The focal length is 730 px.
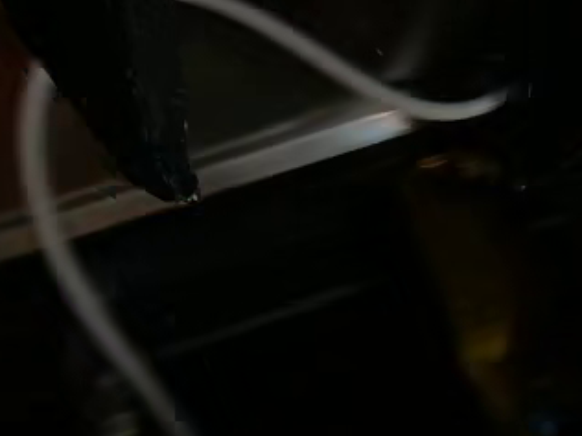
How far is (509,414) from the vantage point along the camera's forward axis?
1.494 feet

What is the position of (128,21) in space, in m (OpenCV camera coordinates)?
(-0.017, -0.020, 0.077)

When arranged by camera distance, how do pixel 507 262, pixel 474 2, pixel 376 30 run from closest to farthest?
pixel 474 2 → pixel 376 30 → pixel 507 262

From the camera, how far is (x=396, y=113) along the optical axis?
46.1 cm

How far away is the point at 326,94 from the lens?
0.461 m

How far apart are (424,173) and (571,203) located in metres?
0.119

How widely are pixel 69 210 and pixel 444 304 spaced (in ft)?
0.815

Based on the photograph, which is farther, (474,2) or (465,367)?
(465,367)

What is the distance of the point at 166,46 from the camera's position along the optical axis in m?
0.096

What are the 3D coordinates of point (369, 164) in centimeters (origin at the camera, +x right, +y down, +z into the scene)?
(5.3, -3.5, 49.4)

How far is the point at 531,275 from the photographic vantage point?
0.503 metres

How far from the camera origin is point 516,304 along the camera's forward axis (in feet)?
1.617

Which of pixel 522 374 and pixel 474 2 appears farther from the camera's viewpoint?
pixel 522 374

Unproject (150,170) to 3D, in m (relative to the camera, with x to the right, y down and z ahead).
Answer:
(-0.019, -0.006, 0.101)

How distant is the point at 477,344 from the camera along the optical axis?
0.470 m

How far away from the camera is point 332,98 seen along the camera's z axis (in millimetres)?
460

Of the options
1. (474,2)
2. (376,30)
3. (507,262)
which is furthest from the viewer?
(507,262)

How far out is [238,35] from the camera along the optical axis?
1.556 ft

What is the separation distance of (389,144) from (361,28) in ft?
0.262

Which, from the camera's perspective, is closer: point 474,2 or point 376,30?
point 474,2

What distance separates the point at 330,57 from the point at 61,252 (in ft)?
0.659

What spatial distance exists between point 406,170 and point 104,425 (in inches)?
10.18
